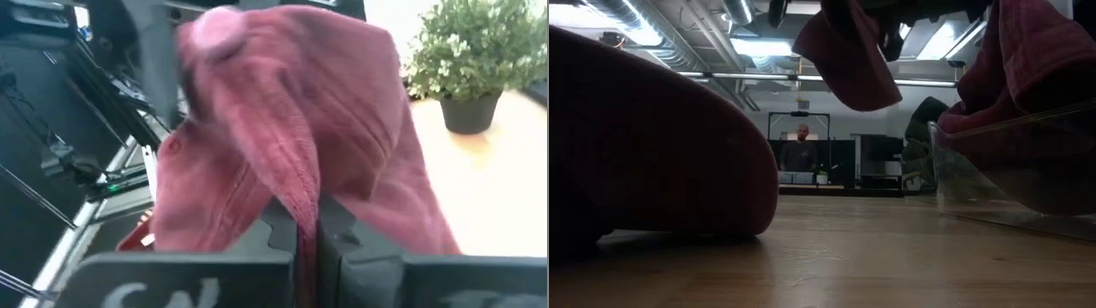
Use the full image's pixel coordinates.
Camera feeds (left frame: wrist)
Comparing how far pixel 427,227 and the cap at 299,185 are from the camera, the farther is pixel 427,227.
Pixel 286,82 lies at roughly 9 cm from the camera.
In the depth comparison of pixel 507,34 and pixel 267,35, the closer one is pixel 267,35.
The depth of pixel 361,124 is 10 cm.
